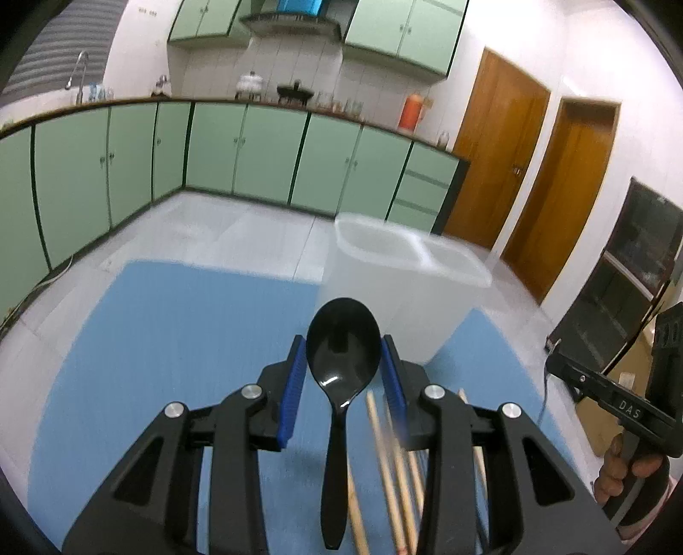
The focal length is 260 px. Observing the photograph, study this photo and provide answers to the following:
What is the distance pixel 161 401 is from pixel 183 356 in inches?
2.07

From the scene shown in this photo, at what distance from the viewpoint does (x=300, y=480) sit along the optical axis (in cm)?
14.8

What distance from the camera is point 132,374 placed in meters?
0.166

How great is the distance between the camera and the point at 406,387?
0.260ft

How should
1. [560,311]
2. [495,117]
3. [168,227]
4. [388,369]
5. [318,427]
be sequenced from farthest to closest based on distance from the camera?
[495,117] → [560,311] → [168,227] → [318,427] → [388,369]

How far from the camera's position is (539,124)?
1.776 m

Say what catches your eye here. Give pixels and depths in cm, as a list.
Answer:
- black spoon [342,359]: 11.0 cm

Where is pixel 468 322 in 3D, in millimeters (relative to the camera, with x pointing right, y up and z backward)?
(199, -67, -379)

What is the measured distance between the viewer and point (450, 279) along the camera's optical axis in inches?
7.96

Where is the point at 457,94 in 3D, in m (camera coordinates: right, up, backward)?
(1.034, 1.677, -1.765)

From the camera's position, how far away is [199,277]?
297mm

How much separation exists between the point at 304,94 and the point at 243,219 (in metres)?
1.073

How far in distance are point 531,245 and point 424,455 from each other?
110.54 inches

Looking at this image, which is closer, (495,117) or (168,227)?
(168,227)

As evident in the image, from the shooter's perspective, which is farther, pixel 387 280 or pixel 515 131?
pixel 515 131

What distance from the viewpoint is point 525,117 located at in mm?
1772

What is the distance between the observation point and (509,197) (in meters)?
2.277

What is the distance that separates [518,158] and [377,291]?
2.837m
